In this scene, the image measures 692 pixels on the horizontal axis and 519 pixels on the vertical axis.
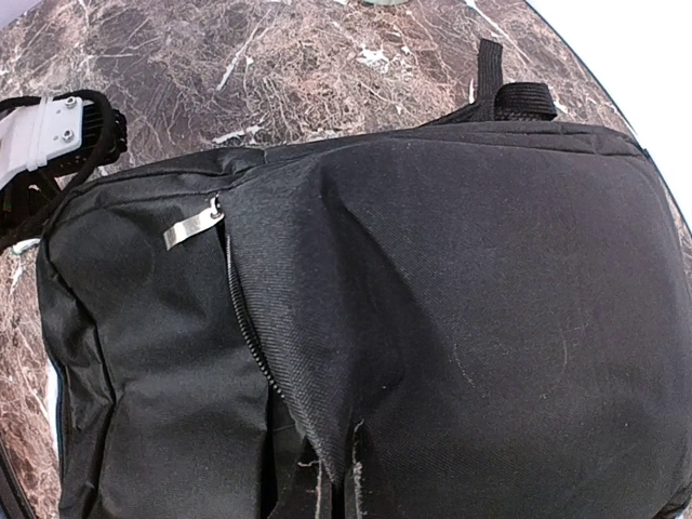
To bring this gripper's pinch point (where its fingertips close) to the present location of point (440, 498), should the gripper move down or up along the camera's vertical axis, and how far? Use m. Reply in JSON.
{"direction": "down", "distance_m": 0.063}

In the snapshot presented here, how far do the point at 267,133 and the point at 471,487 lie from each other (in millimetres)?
276

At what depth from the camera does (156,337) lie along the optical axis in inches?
7.47

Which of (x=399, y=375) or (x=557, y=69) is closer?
(x=399, y=375)

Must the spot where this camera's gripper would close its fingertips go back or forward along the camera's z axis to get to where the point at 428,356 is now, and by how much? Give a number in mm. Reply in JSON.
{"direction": "forward", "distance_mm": 77}

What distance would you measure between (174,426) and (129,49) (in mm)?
359

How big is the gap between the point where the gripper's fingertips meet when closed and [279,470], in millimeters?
97

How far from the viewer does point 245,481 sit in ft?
0.527

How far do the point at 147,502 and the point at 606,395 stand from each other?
0.880ft

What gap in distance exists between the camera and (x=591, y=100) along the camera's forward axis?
0.310 meters

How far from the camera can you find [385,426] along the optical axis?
0.156 meters

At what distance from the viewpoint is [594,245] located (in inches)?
7.66

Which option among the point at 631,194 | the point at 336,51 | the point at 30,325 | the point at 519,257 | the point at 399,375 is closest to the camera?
the point at 399,375

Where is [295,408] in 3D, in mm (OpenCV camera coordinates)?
(-11, 42, 98)

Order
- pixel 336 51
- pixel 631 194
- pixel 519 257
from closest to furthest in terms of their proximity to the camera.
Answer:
pixel 519 257 → pixel 631 194 → pixel 336 51

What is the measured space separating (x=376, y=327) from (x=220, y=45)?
0.301 meters

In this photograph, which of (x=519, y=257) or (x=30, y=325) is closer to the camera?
(x=519, y=257)

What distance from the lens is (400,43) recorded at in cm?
31.0

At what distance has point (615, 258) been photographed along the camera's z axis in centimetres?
19.4

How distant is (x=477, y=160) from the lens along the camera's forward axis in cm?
19.6

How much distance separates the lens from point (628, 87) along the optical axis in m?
0.303

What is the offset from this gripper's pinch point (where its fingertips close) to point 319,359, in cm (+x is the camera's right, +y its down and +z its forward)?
(-0.6, -2.1, 1.8)

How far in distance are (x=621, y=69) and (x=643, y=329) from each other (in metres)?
0.317

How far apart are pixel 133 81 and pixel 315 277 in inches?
11.88

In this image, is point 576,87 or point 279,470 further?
point 576,87

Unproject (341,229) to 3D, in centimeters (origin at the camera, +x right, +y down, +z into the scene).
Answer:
(0.2, -1.3, 16.6)

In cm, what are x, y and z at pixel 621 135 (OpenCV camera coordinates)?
(23.6, -10.3, 23.2)
